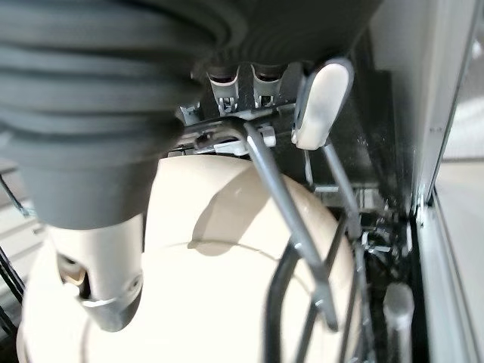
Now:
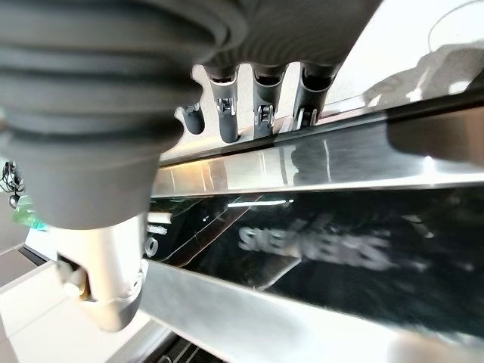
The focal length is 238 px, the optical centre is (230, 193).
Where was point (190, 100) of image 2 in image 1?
on the gripper
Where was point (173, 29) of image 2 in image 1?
on the gripper
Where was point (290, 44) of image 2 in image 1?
on the gripper
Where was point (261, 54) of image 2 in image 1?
on the gripper
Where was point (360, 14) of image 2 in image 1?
on the gripper
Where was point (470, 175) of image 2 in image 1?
out of view
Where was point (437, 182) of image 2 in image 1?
out of view
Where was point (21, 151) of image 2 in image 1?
on the gripper
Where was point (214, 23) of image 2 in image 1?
on the gripper
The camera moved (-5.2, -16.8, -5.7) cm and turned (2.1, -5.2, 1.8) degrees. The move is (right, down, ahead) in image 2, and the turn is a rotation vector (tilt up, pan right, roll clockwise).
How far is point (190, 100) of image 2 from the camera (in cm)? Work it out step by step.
Match in image 1: it moves with the camera, so can't triangulate
Depth ≈ 6.0 cm
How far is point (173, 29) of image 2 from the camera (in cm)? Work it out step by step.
Match in image 1: it moves with the camera, so can't triangulate
Depth ≈ 4.7 cm
